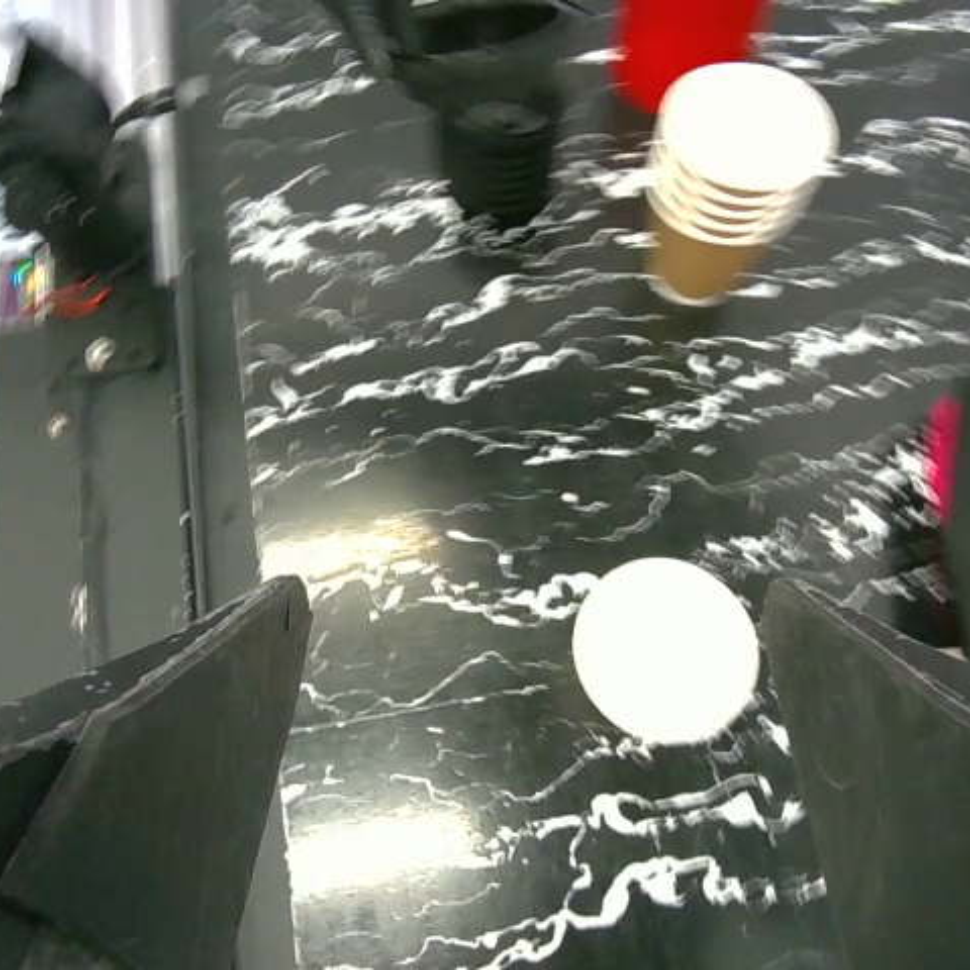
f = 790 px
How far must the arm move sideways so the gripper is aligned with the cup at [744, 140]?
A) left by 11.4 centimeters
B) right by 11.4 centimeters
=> B) right by 11.4 centimeters
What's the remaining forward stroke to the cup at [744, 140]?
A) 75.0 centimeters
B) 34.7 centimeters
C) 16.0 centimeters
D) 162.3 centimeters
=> B) 34.7 centimeters
